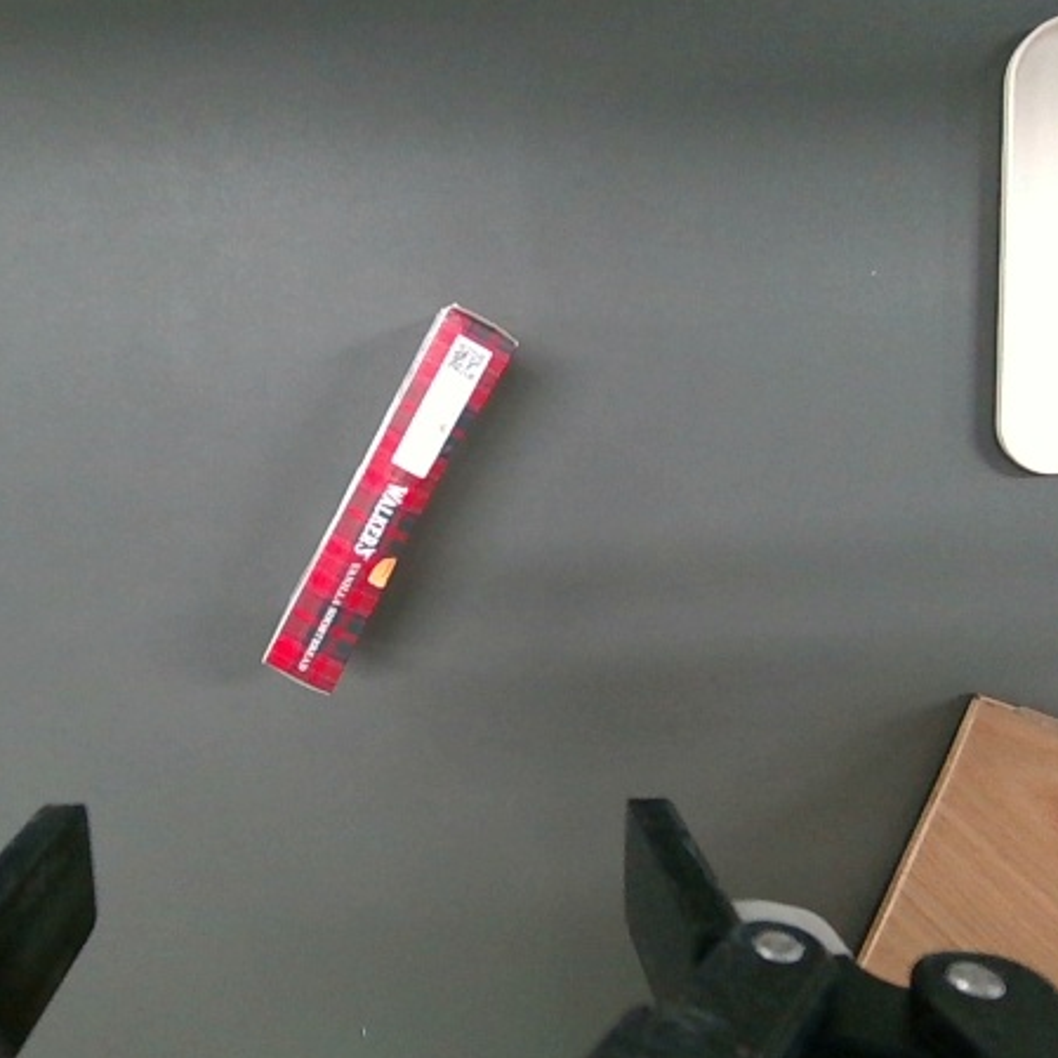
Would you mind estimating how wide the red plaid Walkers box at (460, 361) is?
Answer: about 39 millimeters
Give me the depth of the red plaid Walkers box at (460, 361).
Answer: about 458 millimeters
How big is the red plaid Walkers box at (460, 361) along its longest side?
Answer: about 219 millimeters
